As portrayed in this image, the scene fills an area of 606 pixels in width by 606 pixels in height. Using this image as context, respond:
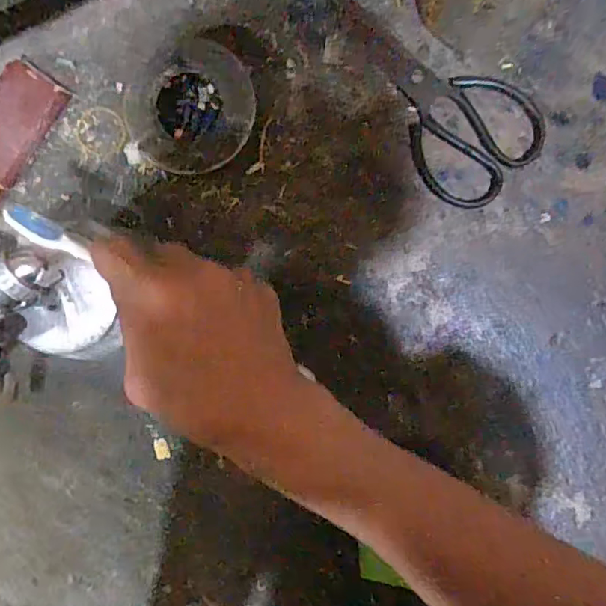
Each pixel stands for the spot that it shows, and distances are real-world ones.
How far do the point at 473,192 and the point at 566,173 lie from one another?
7.7 centimetres

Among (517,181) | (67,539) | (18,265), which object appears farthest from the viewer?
(67,539)

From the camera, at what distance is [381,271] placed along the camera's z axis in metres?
0.462

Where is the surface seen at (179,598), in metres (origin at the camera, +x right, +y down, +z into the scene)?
(-0.113, 0.271, 0.490)

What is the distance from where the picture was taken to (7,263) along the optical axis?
276 mm

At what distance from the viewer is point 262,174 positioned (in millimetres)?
464

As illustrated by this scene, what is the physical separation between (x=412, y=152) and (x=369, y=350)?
173mm

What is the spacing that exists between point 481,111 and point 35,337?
390mm

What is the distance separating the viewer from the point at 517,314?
0.454 meters

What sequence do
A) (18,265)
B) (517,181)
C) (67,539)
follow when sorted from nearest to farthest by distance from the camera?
(18,265) < (517,181) < (67,539)

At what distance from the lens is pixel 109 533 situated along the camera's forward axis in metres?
0.492

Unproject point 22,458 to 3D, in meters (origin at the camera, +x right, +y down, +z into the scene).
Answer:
(-0.260, 0.143, 0.492)

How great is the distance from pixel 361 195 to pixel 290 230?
6.9 cm

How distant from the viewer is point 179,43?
45.9 cm

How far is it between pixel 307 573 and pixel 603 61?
0.502m

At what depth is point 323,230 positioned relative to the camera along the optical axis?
463 millimetres

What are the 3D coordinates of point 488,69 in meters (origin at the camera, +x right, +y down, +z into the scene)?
(0.156, -0.196, 0.444)

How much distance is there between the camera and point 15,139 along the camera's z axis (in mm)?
457

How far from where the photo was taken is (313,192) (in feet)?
1.514

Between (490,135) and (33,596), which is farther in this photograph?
(33,596)

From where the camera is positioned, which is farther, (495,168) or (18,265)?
(495,168)

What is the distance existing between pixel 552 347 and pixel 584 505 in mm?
140
